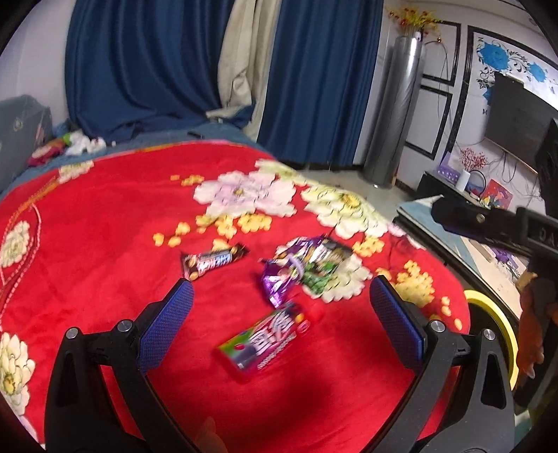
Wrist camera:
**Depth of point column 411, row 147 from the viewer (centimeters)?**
203.3 centimeters.

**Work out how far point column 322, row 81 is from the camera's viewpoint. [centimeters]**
159.6 centimeters.

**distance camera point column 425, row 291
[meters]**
0.231 meters.

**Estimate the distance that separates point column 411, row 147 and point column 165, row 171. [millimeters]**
2537 millimeters.

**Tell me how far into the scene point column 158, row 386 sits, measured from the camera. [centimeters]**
10.6 centimeters.

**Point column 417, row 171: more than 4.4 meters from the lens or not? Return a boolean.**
False

